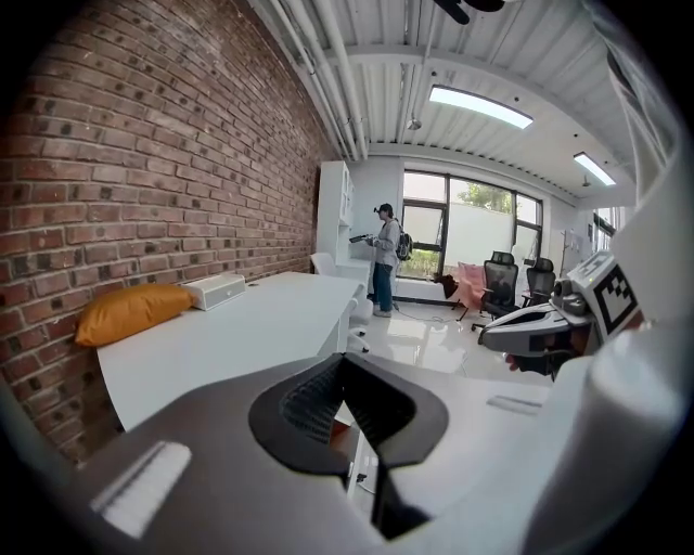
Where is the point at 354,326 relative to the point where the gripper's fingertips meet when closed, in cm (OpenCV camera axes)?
(9.8, 48.7, 159.0)

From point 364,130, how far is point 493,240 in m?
3.35

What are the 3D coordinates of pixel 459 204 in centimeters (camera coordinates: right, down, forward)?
(233.9, -146.6, 278.0)

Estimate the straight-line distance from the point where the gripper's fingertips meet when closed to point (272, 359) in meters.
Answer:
0.31

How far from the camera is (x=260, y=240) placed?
986 mm

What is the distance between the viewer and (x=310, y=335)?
0.45 m

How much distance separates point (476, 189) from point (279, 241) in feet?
12.85

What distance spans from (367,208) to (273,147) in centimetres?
214.6

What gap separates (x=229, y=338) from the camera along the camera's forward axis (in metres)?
0.37

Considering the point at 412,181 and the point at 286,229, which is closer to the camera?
the point at 286,229

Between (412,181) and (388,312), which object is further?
(412,181)

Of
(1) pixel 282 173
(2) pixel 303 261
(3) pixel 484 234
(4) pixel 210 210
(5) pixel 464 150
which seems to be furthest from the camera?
(3) pixel 484 234

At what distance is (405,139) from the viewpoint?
89.84 inches

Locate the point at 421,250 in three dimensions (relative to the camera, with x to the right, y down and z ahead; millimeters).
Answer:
(1548, -509, 3094)

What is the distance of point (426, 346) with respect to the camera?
1.62m

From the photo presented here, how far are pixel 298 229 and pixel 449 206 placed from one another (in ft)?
9.88

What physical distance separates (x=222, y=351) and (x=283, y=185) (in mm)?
1206

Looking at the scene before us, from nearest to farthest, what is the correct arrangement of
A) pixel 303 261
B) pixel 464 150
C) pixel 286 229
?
1. pixel 286 229
2. pixel 303 261
3. pixel 464 150

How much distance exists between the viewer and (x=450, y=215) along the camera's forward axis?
2.85 m

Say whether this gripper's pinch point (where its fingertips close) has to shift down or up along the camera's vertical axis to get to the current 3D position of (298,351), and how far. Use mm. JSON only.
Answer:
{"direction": "down", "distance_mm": 133}

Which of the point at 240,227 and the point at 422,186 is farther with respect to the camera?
the point at 422,186

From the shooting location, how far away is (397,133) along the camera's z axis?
2166mm

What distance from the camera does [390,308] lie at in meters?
2.34

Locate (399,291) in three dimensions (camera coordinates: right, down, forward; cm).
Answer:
(105.7, 28.4, 302.7)

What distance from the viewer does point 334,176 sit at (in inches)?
63.43

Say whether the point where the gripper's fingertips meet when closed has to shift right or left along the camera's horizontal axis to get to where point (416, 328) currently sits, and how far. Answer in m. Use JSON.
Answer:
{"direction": "right", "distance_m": 0.955}

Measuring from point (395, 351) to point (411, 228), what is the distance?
7.971 ft
